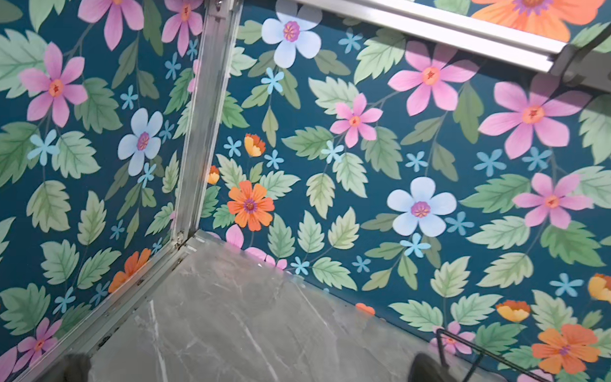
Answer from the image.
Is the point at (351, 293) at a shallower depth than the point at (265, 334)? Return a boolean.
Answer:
false
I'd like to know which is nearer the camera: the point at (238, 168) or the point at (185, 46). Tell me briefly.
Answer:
Closer: the point at (185, 46)
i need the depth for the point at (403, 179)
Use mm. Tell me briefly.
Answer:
507 mm, roughly.
